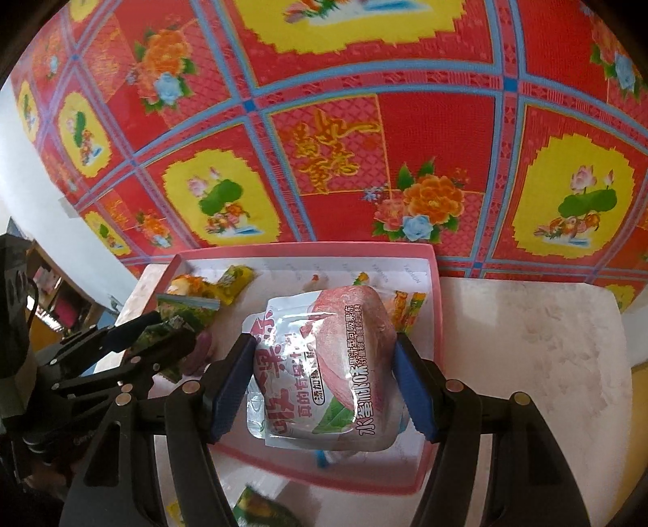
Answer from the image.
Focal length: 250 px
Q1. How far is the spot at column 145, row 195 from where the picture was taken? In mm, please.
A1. Roughly 206mm

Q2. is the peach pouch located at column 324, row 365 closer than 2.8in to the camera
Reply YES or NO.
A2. NO

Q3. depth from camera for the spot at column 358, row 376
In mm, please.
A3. Roughly 88mm

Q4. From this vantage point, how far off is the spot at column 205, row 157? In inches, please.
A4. Roughly 6.3in

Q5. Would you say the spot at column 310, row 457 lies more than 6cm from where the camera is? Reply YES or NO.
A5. YES

